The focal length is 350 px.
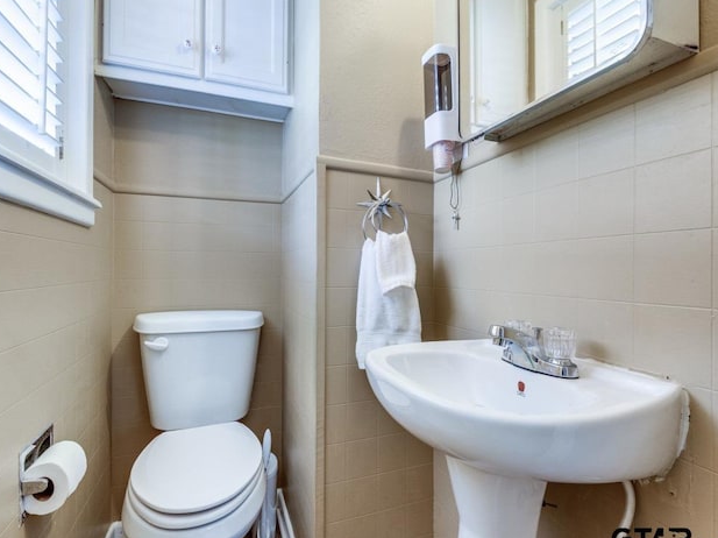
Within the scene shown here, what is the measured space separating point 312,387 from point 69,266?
0.76 metres

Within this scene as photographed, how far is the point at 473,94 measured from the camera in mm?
1013

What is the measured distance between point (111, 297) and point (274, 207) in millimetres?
727

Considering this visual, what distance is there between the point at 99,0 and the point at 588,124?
59.7 inches

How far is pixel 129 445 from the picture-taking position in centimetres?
138

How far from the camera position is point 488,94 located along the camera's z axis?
0.98 m

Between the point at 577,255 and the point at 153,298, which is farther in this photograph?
the point at 153,298

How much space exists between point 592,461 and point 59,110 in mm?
1482

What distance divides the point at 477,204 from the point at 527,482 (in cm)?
69

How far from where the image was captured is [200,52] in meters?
1.25

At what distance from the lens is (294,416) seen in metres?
1.30

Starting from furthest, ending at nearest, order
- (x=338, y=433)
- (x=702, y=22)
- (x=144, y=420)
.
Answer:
1. (x=144, y=420)
2. (x=338, y=433)
3. (x=702, y=22)

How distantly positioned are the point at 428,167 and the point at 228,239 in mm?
884

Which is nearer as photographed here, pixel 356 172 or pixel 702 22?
pixel 702 22

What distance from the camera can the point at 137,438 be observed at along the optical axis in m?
1.39

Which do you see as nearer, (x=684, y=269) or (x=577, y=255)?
(x=684, y=269)

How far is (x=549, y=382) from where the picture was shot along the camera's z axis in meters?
0.67

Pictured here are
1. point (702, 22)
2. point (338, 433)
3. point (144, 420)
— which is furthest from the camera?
point (144, 420)

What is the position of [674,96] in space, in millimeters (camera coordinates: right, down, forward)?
(529, -290, 597)

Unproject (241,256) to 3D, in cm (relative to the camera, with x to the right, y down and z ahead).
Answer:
(-51, -5, 152)

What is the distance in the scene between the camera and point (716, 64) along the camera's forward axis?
1.79 ft

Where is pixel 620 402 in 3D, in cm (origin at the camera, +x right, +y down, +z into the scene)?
(40, 20, 54)

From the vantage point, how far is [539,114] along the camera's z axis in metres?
0.79
